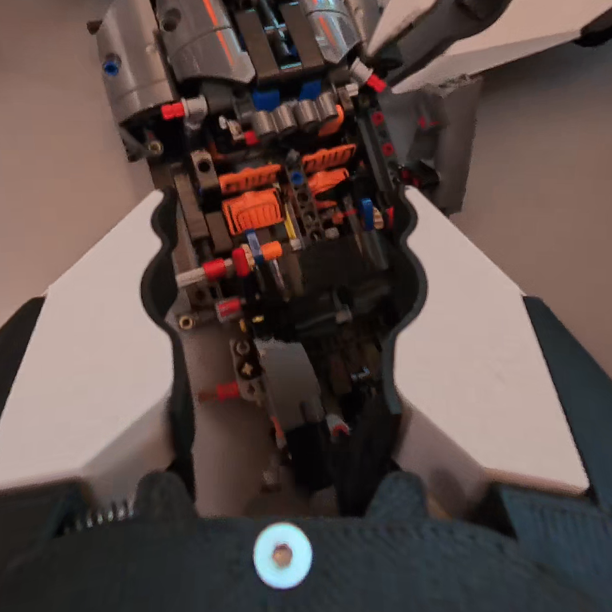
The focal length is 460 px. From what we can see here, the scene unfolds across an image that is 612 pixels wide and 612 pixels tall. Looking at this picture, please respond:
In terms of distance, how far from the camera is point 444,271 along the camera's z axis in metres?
0.098

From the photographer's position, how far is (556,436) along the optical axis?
0.231 feet

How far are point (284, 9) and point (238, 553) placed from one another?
0.522 ft

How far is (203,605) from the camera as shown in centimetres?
5.0

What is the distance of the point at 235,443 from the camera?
0.671 feet

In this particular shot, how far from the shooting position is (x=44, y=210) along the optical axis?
0.601 feet

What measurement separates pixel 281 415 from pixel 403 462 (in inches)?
3.53

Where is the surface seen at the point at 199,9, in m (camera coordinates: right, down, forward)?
(-0.036, -0.101, 0.141)

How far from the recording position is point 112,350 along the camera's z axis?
0.259 ft

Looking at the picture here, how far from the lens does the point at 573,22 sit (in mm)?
146

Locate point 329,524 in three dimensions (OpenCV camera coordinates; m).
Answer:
(0.003, 0.024, 0.056)

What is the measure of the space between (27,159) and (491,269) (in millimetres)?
184

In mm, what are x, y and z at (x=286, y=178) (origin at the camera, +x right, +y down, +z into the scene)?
(-7, -50, 171)

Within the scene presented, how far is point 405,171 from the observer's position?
17.8 cm

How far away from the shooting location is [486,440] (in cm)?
7.0
